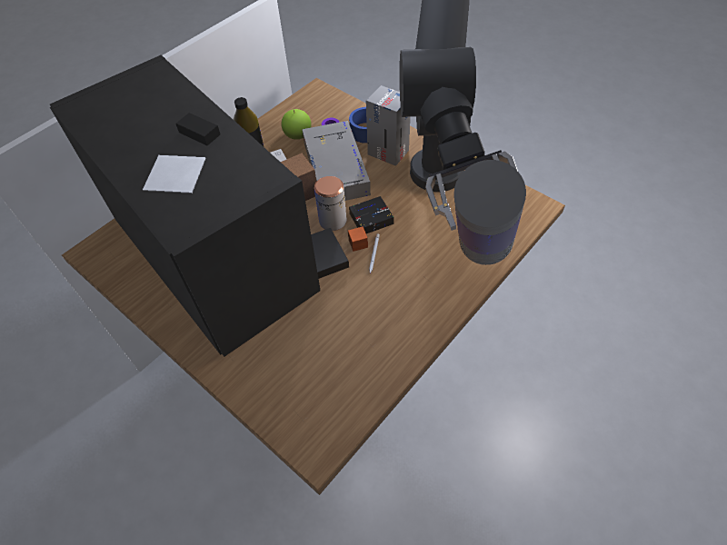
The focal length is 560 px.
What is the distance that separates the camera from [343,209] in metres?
1.293

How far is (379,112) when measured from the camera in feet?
4.430

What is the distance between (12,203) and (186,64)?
1.810 ft

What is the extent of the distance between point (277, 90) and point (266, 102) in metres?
0.054

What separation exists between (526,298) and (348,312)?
113.7cm

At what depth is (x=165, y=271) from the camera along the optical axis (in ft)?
3.540

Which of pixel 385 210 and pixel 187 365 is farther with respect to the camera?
pixel 385 210

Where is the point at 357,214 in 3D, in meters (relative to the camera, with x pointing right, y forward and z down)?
(-0.014, 1.327, -0.136)

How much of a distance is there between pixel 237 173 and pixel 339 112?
27.27 inches

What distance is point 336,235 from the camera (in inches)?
52.21

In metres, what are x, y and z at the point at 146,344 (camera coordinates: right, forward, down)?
(-0.752, 1.953, 0.251)

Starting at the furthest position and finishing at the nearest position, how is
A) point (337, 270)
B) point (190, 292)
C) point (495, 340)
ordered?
point (495, 340) → point (337, 270) → point (190, 292)

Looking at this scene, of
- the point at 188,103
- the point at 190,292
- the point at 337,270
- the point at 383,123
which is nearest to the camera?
the point at 190,292

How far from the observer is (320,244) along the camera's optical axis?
4.195 feet

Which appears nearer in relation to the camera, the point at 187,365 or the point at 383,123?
the point at 187,365

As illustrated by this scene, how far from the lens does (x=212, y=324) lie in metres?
1.051

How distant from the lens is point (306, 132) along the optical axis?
147.3 cm

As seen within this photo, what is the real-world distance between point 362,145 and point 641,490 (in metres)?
1.329

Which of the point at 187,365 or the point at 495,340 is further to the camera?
the point at 495,340

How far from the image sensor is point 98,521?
67.33 inches

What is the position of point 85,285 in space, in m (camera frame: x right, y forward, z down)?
(-0.792, 1.607, 0.038)

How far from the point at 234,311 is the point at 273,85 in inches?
37.90

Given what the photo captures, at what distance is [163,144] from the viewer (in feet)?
3.385
